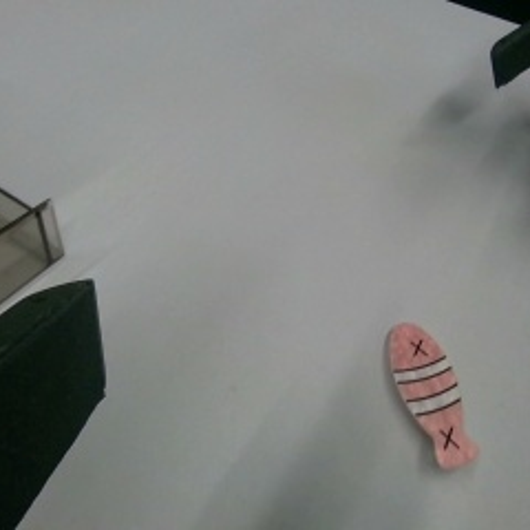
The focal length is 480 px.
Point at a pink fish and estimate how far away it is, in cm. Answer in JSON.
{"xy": [422, 369], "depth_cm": 17.8}
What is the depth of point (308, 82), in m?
0.31
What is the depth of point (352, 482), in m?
0.15
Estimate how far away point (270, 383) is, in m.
0.17
